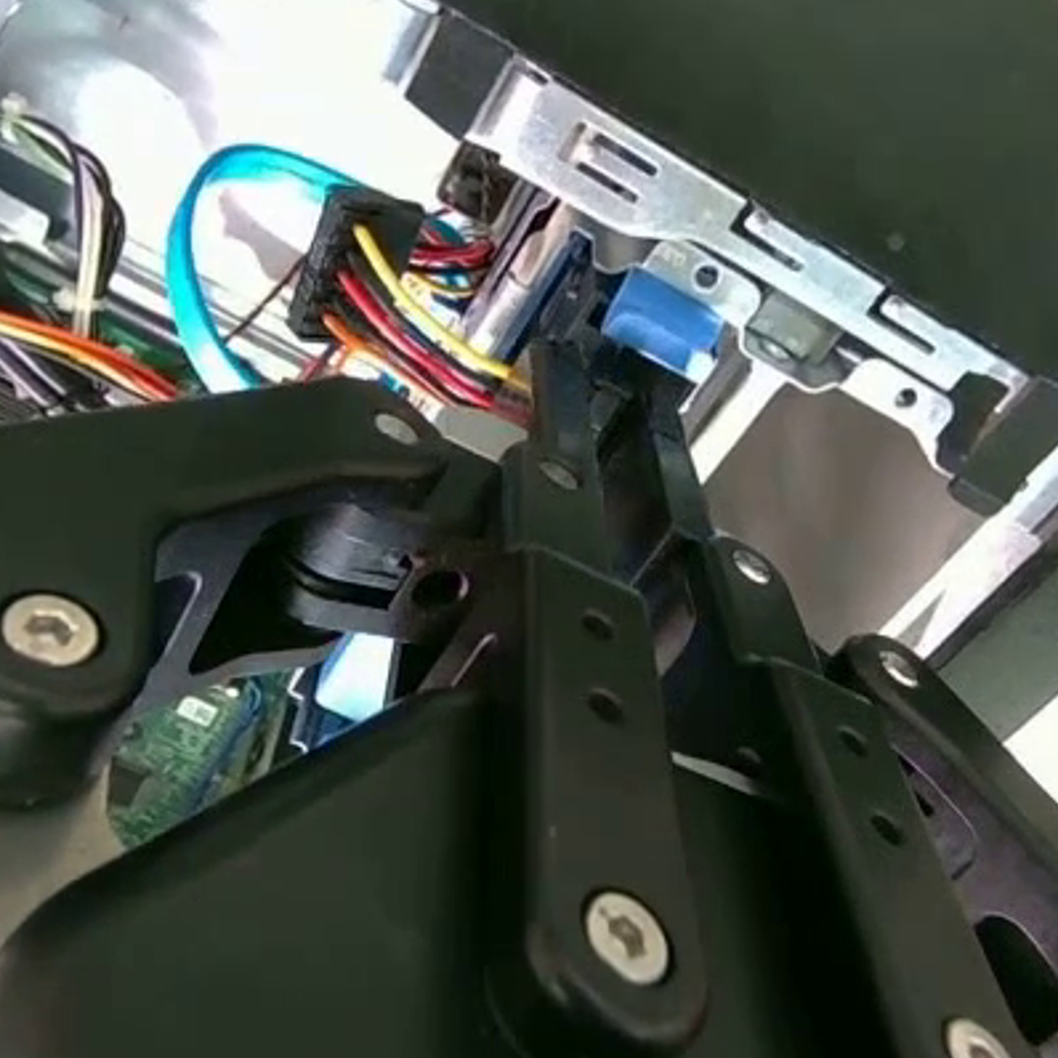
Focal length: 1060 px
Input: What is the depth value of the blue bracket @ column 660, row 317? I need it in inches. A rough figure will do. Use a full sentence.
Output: The blue bracket @ column 660, row 317 sits 6 in from the camera.
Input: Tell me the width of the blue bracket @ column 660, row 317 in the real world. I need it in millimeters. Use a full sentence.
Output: In reality, the blue bracket @ column 660, row 317 is 11 mm wide.
